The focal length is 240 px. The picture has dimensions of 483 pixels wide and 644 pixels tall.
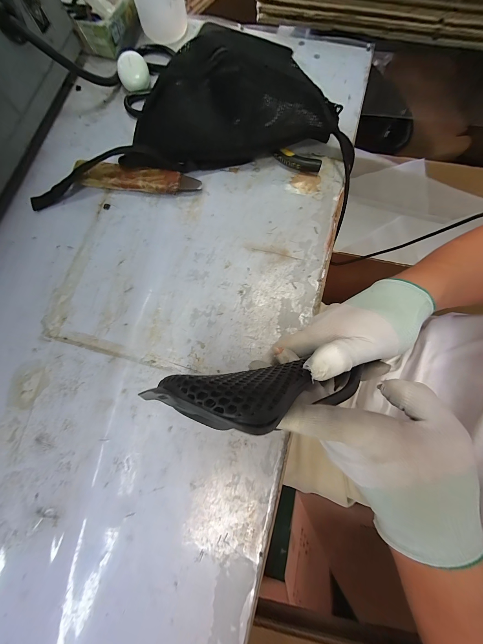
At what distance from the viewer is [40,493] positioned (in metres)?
0.27

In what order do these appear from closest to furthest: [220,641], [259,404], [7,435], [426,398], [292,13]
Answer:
[259,404], [426,398], [220,641], [7,435], [292,13]

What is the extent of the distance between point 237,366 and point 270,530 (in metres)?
0.18

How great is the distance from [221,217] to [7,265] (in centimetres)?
30.3

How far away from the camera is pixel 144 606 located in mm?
249

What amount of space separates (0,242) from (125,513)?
39.3 cm

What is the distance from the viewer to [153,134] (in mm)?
330

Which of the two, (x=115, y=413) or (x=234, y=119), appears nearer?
(x=115, y=413)

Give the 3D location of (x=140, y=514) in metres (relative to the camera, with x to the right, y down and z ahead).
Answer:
(-0.112, 0.212, 0.265)

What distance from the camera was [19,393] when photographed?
29.4 centimetres

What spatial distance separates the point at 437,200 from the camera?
742 mm

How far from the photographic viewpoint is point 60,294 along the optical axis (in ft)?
1.06

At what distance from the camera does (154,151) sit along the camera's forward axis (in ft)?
1.12

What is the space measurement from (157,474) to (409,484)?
0.25 m

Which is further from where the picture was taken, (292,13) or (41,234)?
(292,13)

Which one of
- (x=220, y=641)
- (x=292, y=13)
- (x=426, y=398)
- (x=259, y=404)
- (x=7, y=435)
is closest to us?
(x=259, y=404)

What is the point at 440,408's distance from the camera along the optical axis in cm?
16.9

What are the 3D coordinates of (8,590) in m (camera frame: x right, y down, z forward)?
(-0.243, 0.280, 0.250)

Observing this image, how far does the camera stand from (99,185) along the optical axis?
34.7 cm

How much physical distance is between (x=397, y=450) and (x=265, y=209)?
314 mm

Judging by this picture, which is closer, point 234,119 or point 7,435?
point 7,435

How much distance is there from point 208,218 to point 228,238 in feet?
0.14

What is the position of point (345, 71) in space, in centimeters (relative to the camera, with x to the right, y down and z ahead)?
(17.1, -41.1, 39.3)
